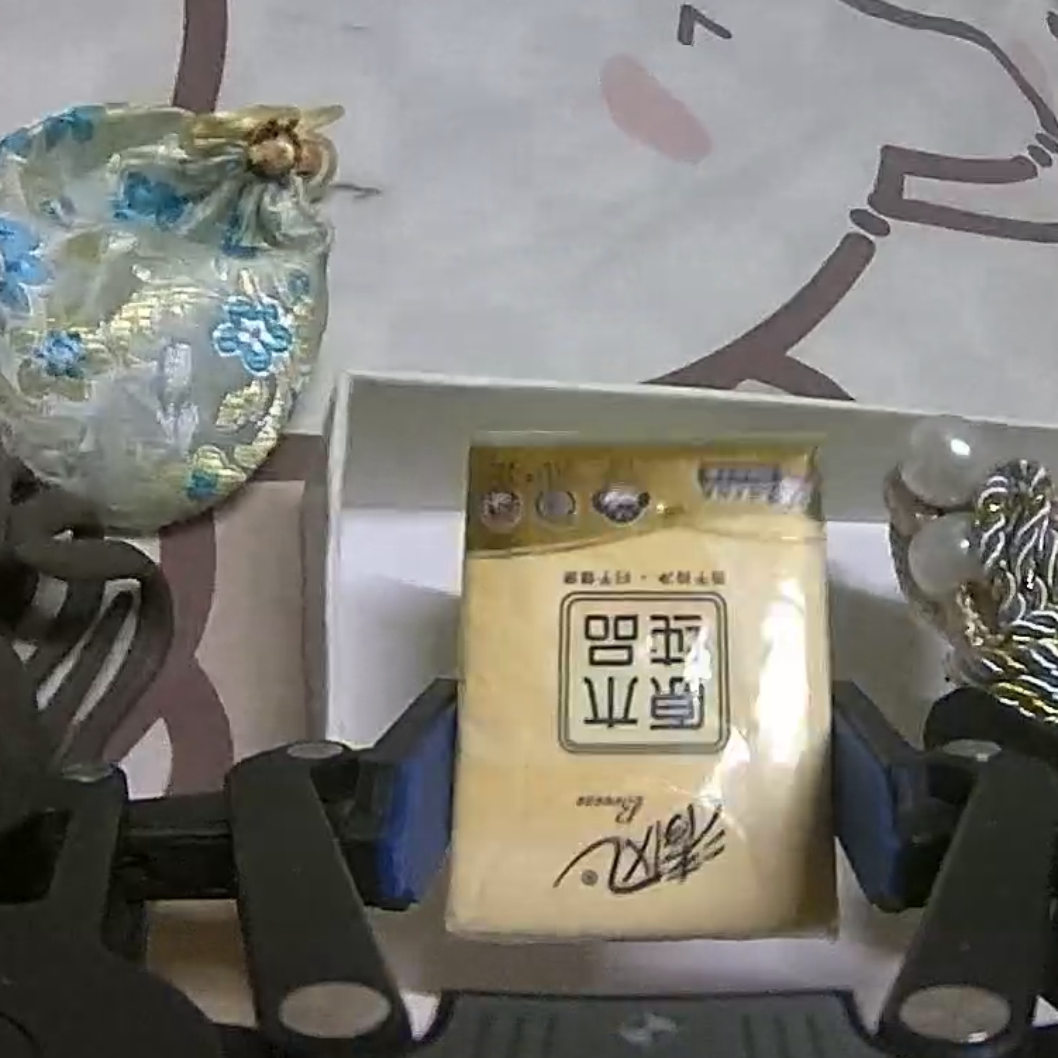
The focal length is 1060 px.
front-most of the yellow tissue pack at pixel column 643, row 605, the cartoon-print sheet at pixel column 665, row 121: The yellow tissue pack.
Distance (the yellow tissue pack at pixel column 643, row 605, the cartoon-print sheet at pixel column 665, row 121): 8.4 inches.
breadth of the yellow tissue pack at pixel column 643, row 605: 1.9 inches.
